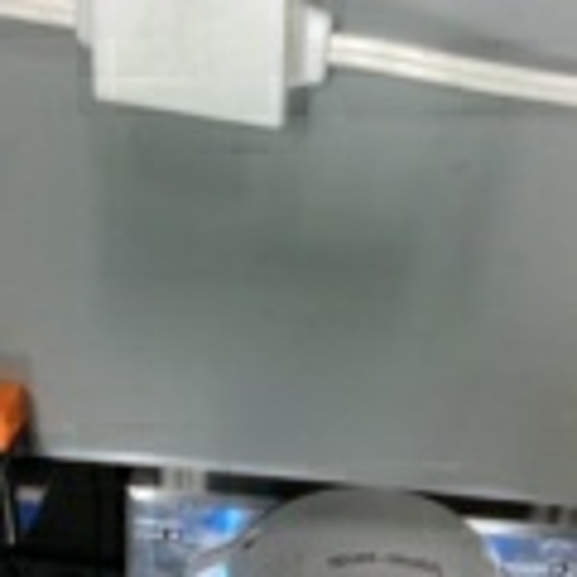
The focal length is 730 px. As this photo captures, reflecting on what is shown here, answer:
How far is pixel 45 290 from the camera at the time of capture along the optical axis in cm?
21.0

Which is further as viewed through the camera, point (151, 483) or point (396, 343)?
point (151, 483)

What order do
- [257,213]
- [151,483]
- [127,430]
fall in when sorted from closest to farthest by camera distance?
[257,213] < [127,430] < [151,483]

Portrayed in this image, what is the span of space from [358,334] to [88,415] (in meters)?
0.089

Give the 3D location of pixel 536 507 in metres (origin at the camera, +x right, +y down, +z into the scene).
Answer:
(0.120, 0.105, 0.393)

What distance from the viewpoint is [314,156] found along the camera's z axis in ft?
0.631

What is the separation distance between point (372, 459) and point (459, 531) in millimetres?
147

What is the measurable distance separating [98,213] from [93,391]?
5.8 cm

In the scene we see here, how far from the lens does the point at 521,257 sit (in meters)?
0.203

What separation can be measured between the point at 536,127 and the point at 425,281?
5.0cm

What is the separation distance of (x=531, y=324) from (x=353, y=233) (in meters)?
0.059

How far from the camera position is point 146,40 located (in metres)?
0.157

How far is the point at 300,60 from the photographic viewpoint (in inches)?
6.55

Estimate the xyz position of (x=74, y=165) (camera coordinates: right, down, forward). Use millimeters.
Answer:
(-63, -39, 195)

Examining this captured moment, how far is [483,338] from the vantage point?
0.703 ft

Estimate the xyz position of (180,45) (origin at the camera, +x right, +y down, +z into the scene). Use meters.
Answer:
(-0.028, -0.057, 0.157)

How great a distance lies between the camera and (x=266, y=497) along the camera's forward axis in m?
0.378

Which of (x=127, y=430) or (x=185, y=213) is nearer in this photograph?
(x=185, y=213)

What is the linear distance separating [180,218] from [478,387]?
0.102 metres

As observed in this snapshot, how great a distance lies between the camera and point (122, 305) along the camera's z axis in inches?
8.35

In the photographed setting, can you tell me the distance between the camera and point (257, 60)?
0.157 meters

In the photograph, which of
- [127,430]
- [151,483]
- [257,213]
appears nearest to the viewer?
[257,213]

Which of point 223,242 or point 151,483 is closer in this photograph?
point 223,242
